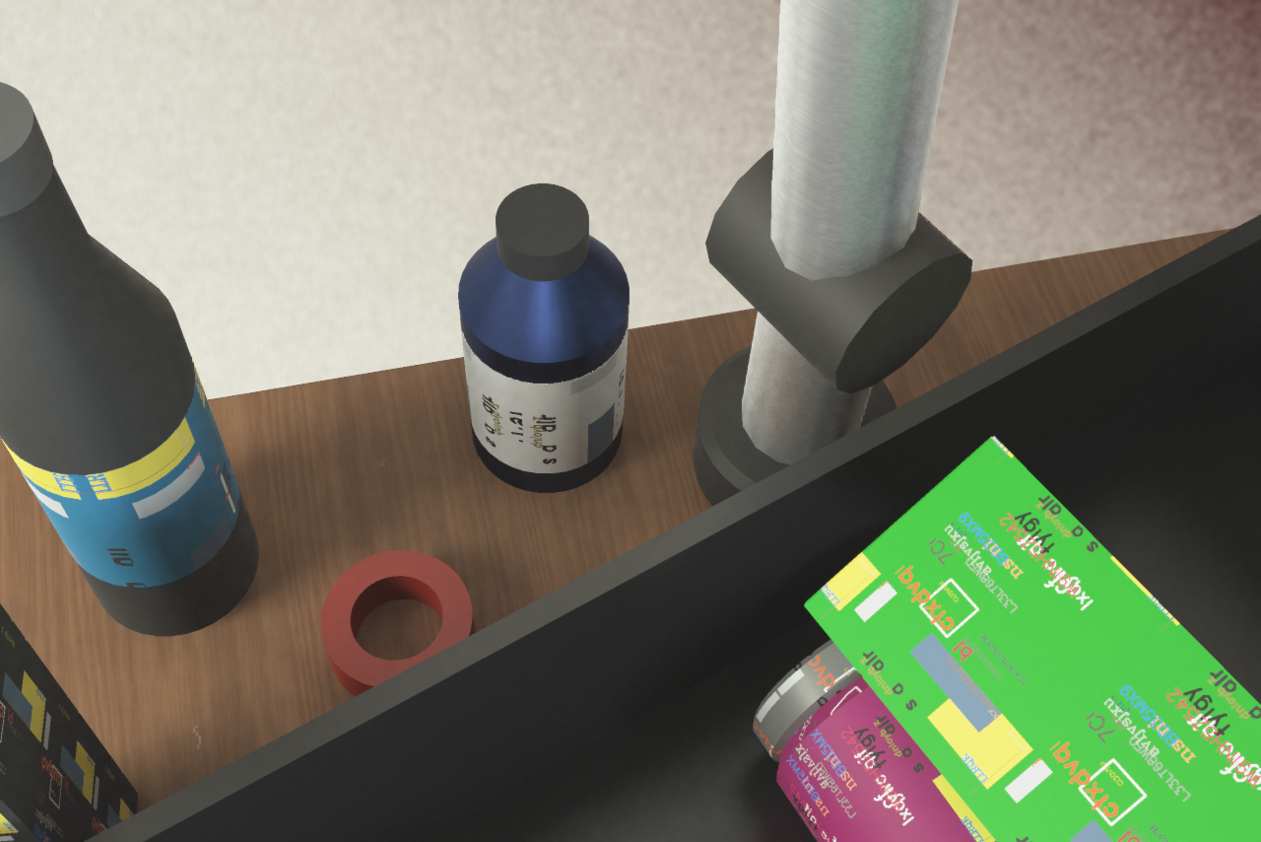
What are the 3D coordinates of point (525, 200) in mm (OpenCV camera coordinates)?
(-34, -71, 501)

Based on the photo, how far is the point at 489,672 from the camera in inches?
17.09

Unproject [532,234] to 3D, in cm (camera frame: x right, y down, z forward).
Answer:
(-3.1, -5.9, 49.3)

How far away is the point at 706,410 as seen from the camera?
57.1 centimetres

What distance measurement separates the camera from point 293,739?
1.344 feet

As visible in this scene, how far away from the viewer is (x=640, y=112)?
1.705 metres

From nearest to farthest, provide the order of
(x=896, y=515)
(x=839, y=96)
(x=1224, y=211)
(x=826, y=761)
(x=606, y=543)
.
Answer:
(x=839, y=96) → (x=826, y=761) → (x=896, y=515) → (x=606, y=543) → (x=1224, y=211)

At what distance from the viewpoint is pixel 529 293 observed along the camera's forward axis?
0.504 metres

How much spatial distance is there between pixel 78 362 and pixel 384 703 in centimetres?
12.5

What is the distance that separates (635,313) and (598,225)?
11.8 centimetres

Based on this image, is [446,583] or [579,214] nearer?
[579,214]

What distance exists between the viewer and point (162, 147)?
1.656m

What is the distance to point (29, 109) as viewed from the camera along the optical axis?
376 mm

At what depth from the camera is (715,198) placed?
1645 millimetres

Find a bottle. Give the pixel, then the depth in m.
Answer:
[545, 343], 0.511 m

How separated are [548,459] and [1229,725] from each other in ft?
0.951

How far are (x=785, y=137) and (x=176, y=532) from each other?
232 mm

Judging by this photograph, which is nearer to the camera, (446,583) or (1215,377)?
(446,583)
